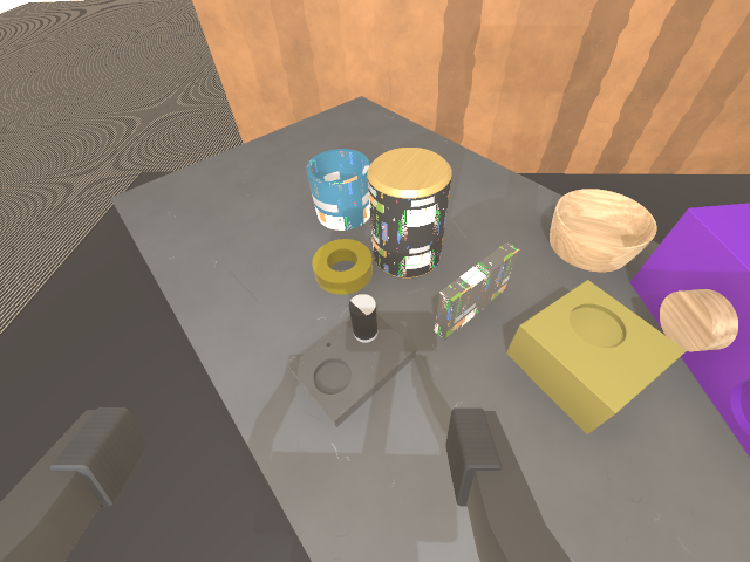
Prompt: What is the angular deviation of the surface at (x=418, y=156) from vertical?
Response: 90 deg.

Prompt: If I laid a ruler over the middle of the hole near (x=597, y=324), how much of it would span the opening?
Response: 4.0 centimetres.

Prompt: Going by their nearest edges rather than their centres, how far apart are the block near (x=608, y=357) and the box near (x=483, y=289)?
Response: 4.3 centimetres.

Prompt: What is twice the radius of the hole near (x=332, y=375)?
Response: 3.1 centimetres.

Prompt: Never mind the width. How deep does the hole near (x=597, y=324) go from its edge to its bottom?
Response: 0.5 centimetres.

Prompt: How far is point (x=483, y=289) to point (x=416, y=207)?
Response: 9.1 centimetres.

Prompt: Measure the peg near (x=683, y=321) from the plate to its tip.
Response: 1.8 centimetres.

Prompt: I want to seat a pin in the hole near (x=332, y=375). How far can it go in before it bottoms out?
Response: 0.7 centimetres.

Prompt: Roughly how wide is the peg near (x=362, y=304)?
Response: 2.2 centimetres.

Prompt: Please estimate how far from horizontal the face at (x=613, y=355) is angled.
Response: 0 deg.

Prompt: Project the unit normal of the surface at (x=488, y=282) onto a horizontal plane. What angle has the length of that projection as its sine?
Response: 90 deg.

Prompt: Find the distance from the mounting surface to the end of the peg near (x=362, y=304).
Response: 4.1 centimetres.

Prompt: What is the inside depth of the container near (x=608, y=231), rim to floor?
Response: 3.3 centimetres.

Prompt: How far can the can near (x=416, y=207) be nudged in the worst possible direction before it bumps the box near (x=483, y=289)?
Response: 5.2 centimetres.

